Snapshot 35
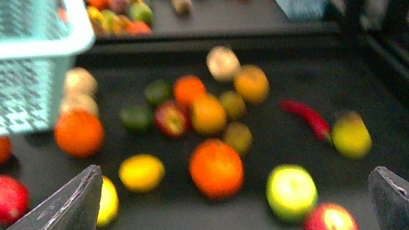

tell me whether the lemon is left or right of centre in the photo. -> Left.
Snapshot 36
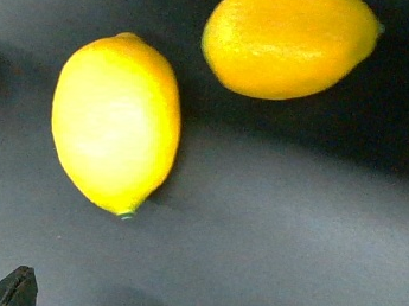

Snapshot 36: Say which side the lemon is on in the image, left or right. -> Left.
